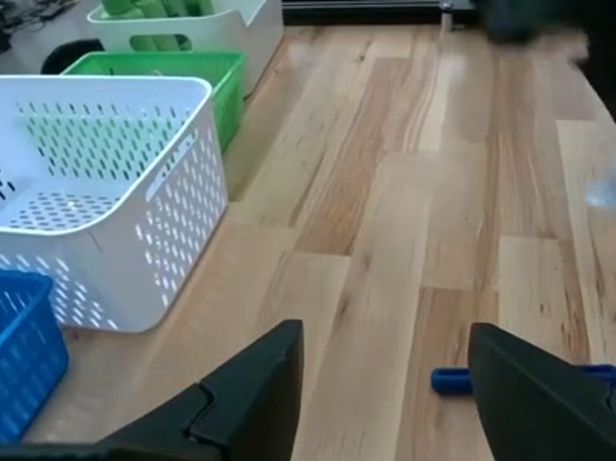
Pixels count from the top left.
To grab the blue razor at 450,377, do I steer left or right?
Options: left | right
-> right
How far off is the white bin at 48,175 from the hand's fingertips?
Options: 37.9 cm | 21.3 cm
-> 37.9 cm
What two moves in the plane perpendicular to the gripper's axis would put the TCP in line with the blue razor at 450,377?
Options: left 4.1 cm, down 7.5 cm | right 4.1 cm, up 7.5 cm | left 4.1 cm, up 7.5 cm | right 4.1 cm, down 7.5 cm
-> right 4.1 cm, down 7.5 cm
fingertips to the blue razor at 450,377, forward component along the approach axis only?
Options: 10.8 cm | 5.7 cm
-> 10.8 cm
